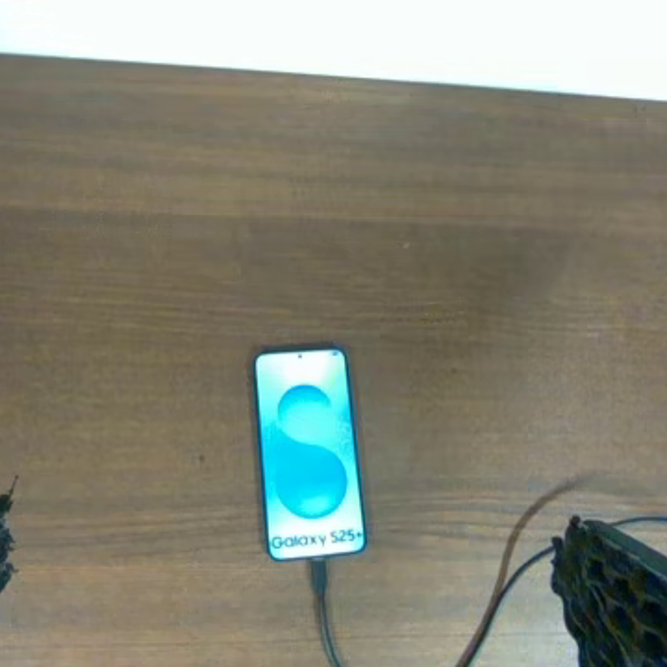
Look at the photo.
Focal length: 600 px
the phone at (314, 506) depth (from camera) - 46.0 cm.
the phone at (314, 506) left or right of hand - Right.
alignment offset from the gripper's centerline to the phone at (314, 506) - Right: 1.6 cm / down: 24.9 cm.
